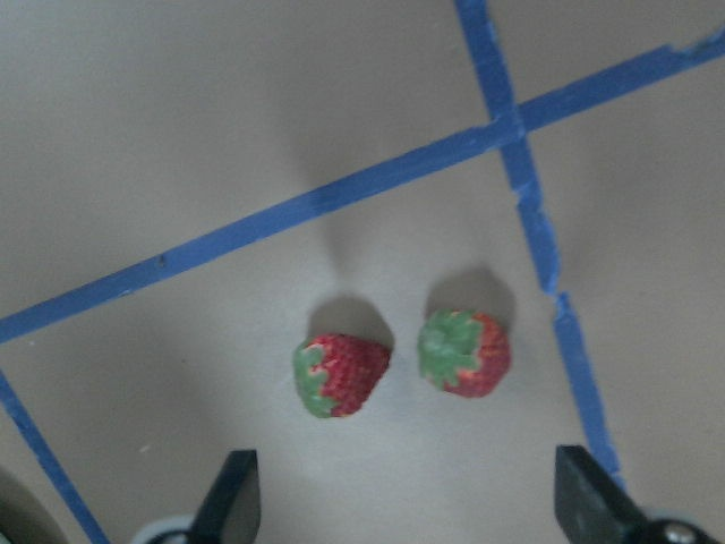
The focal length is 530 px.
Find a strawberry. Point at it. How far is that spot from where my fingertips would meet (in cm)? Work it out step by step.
Where the fingertips would meet: pixel (403, 463), depth ≈ 16.0 cm
Strawberry: pixel (338, 367), depth ≈ 18.3 cm
Ahead = object depth - fingertip depth = 18.3 - 16.0 = 2.3 cm
Right of the fingertips ≈ -2.1 cm
Down from the fingertips ≈ -2.5 cm
Distance = sqrt(ahead^2 + right^2 + down^2) = sqrt(2.3^2 + (-2.1)^2 + (-2.5)^2) = 4.0 cm
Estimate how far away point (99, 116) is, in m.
0.192
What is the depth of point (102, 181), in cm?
20.0
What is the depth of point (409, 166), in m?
0.184
